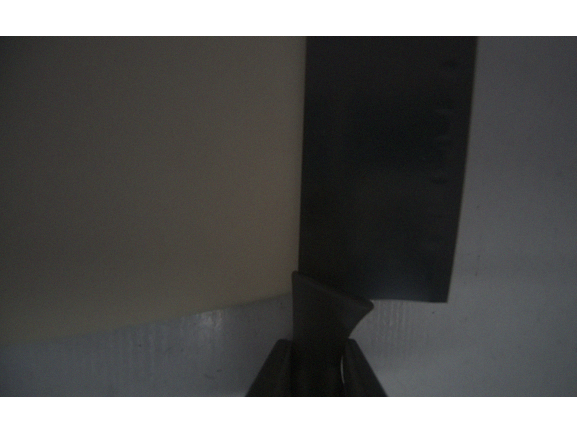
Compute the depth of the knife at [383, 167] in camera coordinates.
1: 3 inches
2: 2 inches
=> 1
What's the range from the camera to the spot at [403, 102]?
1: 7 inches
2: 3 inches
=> 2
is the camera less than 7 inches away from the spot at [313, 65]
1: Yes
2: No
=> 1
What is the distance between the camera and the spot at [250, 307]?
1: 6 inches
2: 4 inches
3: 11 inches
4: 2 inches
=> 2
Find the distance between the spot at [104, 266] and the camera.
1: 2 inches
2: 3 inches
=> 2
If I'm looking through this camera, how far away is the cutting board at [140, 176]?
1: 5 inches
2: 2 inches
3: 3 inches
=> 3
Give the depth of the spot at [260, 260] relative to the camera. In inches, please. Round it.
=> 3 inches
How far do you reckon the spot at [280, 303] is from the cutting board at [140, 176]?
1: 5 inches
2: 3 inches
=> 2
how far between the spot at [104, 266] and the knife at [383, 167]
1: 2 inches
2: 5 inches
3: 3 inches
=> 2
